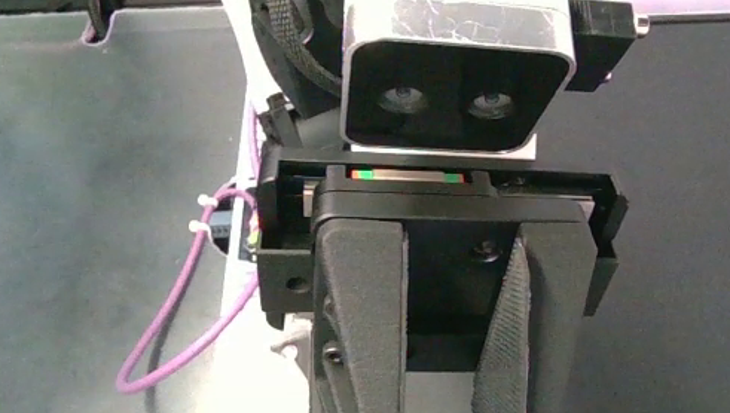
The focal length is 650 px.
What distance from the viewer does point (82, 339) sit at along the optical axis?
20.30 inches

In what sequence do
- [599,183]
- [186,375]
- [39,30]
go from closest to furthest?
[599,183] < [186,375] < [39,30]

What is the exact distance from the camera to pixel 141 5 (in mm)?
753

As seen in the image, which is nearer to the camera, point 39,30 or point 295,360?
point 295,360

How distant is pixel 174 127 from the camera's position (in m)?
0.640

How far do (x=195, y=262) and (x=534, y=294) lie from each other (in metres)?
0.435

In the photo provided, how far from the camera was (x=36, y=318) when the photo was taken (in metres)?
0.529

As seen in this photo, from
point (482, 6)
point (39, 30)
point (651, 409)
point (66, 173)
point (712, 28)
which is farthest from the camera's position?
point (39, 30)

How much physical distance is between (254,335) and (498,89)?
41.7 centimetres

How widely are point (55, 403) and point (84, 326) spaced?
61mm

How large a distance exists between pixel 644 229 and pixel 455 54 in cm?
48.6

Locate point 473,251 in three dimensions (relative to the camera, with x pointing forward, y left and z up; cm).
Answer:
(16.6, -2.9, -1.2)

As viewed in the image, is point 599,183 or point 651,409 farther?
point 651,409

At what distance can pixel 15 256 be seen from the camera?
56.5 cm

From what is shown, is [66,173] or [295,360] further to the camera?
[66,173]

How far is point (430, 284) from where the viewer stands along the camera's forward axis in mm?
173

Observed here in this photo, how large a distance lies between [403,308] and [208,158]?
49.3 cm

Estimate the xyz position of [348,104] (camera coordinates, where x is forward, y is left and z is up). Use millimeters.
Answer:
(131, 3, 21)

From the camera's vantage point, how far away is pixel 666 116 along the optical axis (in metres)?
0.610

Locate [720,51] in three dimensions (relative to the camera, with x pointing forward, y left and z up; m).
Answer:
(0.660, -0.387, 0.169)

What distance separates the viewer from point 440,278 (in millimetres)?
171

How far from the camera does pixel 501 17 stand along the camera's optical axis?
111 mm
